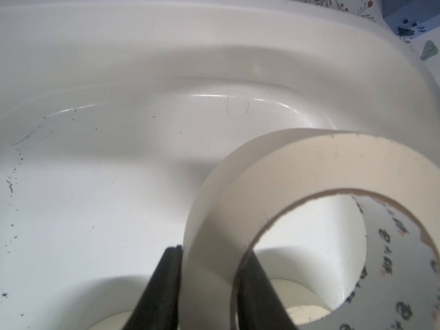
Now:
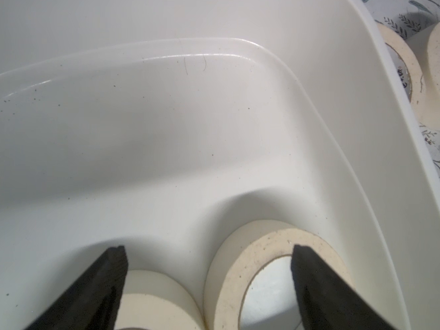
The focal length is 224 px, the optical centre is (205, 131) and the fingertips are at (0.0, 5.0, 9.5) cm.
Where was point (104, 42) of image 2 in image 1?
[153, 74]
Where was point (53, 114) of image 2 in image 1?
[90, 138]
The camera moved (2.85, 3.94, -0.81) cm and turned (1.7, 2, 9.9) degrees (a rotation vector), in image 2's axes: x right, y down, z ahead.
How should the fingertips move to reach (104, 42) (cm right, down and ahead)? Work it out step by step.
In image 1: (153, 74)
Lens distortion: small
Corrected for the turn = (153, 74) rotated by (-1.7, -2, -9.9) degrees = (137, 91)
Shift in y = 91 - 42 = 49 px
Pixels from centre = 91 - 131 = -40 px
Depth = (focal length * move down - pixels from centre * move ahead) / shift = (224 * 3.94 - (-40) * (-0.81)) / 49 = (882.56 - 32.4) / 49 = 850.16 / 49 = 17.4 cm
Right of the camera ≈ -7.9 cm
Down from the camera ≈ -6.5 cm
From the fingertips = (right, down, depth) - fingertips = (-7.9, -6.5, 17.4) - (0.0, 5.0, 9.5) = (-7.9, -11.5, 7.9) cm
Would closing now pinch that exact spot? no
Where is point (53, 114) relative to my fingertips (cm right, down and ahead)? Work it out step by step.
In image 1: (90, 138)
Lens distortion: small
Corrected for the turn = (90, 138) rotated by (-1.7, -2, -9.9) degrees = (83, 166)
Shift in y = 166 - 114 = 52 px
Pixels from centre = 166 - 131 = 35 px
Depth = (focal length * move down - pixels from centre * move ahead) / shift = (224 * 3.94 - 35 * (-0.81)) / 52 = (882.56 - (-28.35)) / 52 = 910.91 / 52 = 17.5 cm
Right of the camera = (x - centre x) * depth / focal length = (53 - 205) * 17.5 / 224 = -11.9 cm
Down from the camera = (y - centre y) * depth / focal length = (114 - 131) * 17.5 / 224 = -1.3 cm
From the fingertips = (right, down, depth) - fingertips = (-11.9, -1.3, 17.5) - (0.0, 5.0, 9.5) = (-11.9, -6.3, 8.0) cm
Would closing now pinch that exact spot? no
